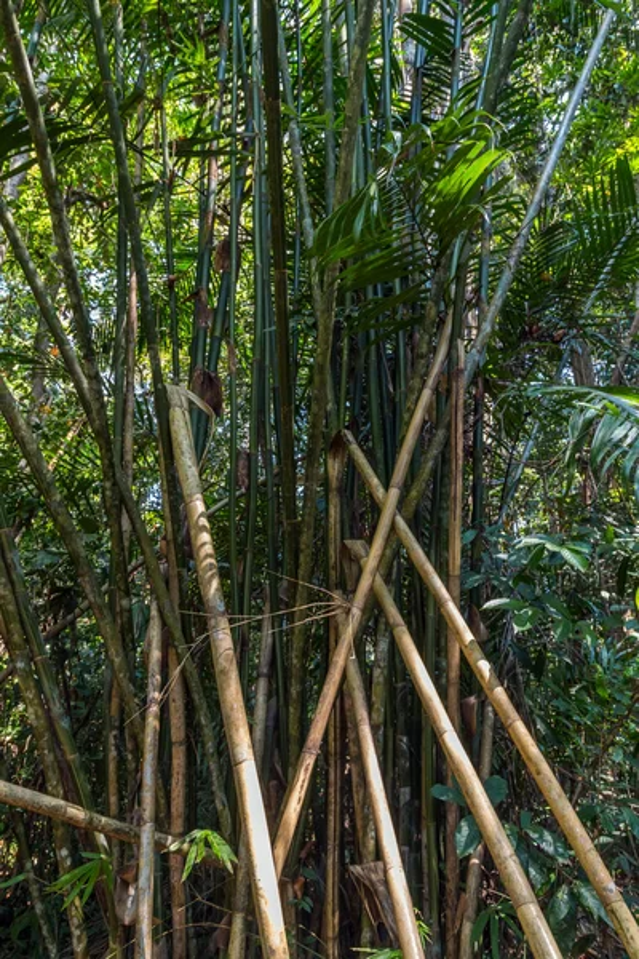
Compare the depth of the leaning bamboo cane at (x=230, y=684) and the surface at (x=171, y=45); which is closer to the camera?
The leaning bamboo cane at (x=230, y=684)
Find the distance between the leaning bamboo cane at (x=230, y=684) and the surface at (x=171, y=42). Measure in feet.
Roughly 11.1 feet
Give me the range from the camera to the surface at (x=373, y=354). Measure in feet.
Roughly 17.3 feet
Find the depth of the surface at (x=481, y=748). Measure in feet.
Roughly 16.2 feet
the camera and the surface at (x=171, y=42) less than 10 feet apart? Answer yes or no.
No
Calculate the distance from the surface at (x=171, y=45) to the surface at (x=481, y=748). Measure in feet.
Roughly 12.3 feet
